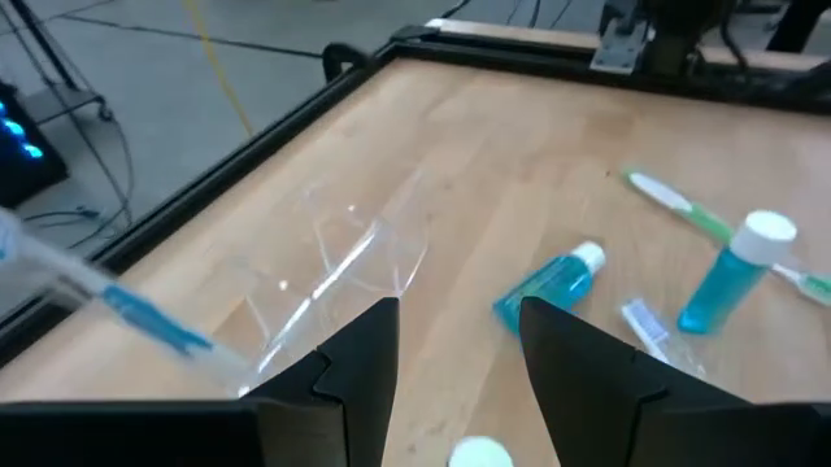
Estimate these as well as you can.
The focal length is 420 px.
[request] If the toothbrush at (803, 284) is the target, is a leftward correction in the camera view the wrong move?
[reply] yes
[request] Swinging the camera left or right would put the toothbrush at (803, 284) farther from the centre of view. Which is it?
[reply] left
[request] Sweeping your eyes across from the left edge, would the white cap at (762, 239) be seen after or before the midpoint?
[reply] after
